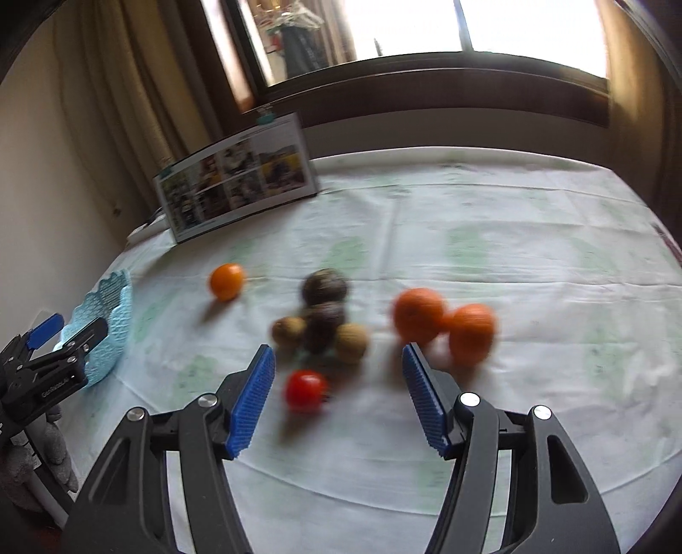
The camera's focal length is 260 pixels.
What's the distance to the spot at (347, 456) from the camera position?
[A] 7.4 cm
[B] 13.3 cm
B
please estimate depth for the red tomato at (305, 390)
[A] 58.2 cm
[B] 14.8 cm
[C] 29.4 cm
B
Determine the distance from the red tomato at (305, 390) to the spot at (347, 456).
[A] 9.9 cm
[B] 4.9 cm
B
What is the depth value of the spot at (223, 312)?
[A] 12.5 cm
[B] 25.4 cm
B
